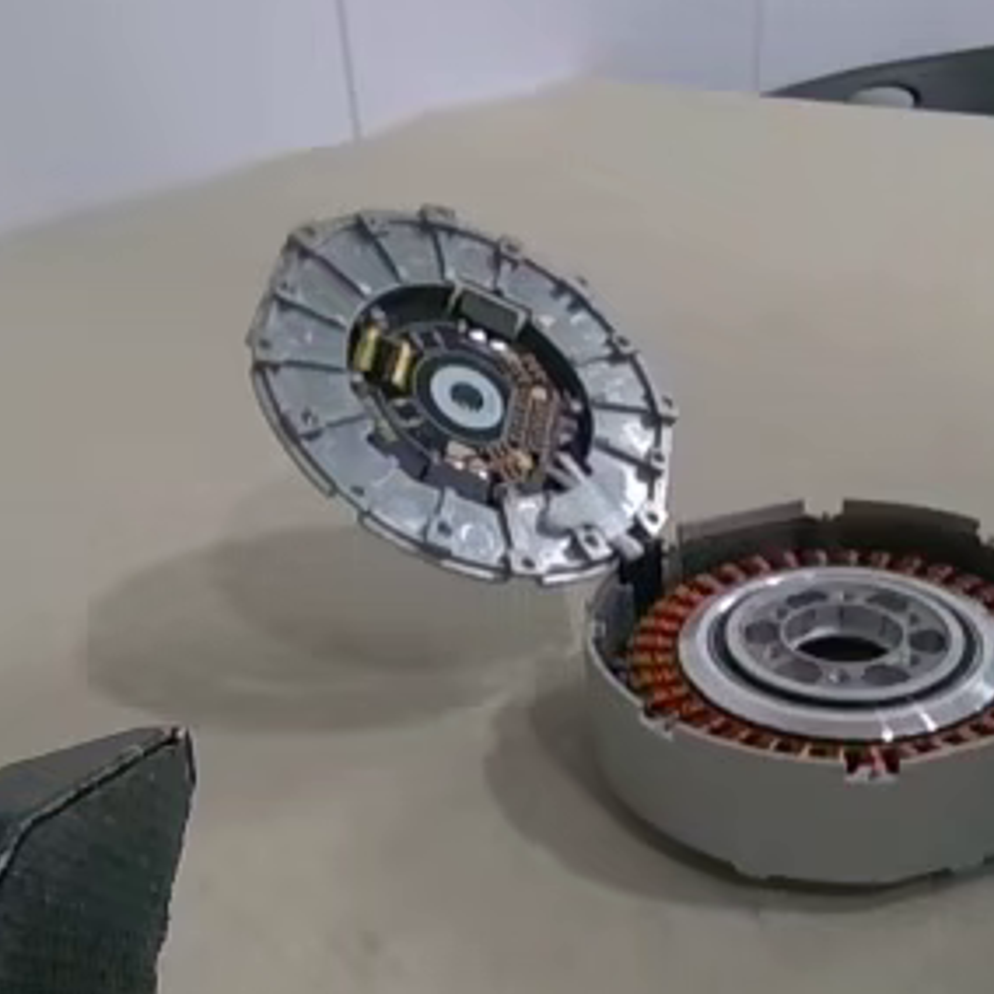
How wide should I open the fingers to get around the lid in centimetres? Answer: around 8.6 centimetres
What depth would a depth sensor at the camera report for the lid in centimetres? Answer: around 27.5 centimetres
